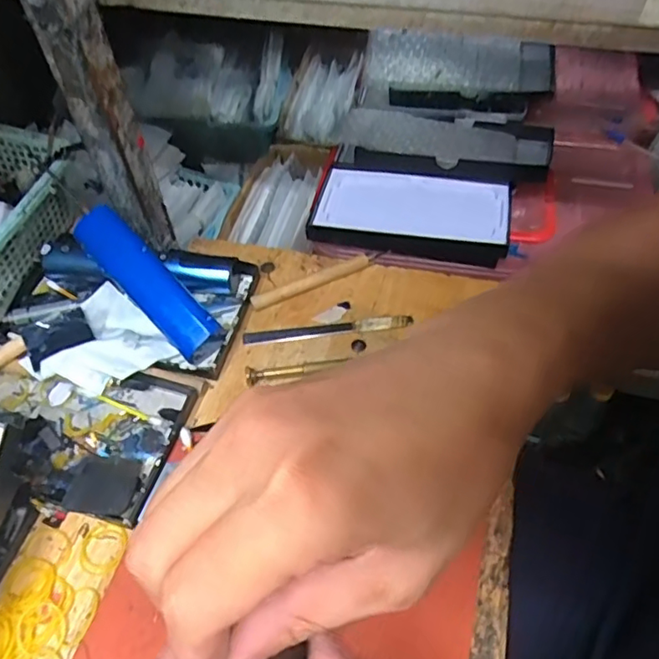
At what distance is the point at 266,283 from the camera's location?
0.47m

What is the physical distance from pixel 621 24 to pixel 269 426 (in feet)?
0.90

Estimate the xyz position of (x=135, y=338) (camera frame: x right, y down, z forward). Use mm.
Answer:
(-139, 6, 414)

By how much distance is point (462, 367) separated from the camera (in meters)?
0.19

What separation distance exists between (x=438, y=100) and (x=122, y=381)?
1.411 ft

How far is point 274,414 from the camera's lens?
6.63 inches

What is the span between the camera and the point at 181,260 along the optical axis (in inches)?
17.43

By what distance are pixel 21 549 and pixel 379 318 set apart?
28.1 centimetres

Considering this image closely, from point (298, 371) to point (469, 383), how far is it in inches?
9.27

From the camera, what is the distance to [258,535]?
5.84 inches

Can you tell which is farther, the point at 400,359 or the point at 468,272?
the point at 468,272

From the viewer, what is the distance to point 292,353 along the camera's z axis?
43.1 centimetres

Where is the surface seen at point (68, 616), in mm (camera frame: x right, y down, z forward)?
(-149, 164, 330)

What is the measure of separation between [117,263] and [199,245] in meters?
0.10

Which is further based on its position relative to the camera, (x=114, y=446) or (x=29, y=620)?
(x=114, y=446)

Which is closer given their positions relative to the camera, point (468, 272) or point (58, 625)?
point (58, 625)

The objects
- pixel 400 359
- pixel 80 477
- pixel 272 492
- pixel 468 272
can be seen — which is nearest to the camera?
pixel 272 492

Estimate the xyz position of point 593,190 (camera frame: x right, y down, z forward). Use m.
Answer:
(0.253, -0.133, 0.554)

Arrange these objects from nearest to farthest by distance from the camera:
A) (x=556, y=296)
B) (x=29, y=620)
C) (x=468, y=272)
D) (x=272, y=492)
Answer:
(x=272, y=492)
(x=556, y=296)
(x=29, y=620)
(x=468, y=272)

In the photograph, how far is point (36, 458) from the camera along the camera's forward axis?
1.225 feet

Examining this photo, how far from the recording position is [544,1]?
29.0 cm

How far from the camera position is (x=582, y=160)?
576mm

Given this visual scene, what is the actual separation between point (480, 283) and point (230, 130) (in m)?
0.44
